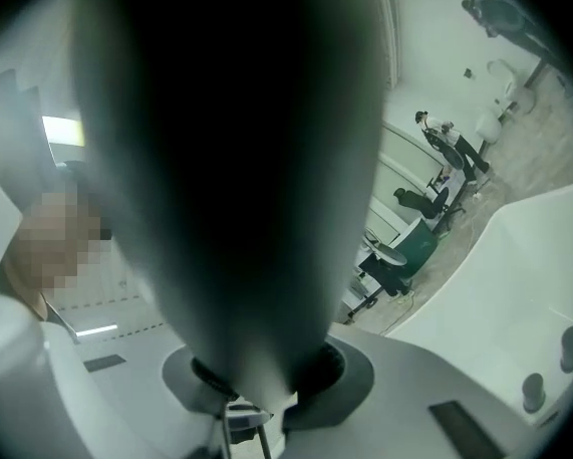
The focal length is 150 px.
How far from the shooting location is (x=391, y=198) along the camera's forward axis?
2.611 meters

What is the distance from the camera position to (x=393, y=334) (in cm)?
55.6

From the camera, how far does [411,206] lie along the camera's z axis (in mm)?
2161

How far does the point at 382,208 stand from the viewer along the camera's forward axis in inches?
103.41

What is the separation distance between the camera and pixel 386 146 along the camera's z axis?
2.645 meters

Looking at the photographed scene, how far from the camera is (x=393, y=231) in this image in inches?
101.83

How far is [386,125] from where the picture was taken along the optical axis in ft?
8.500
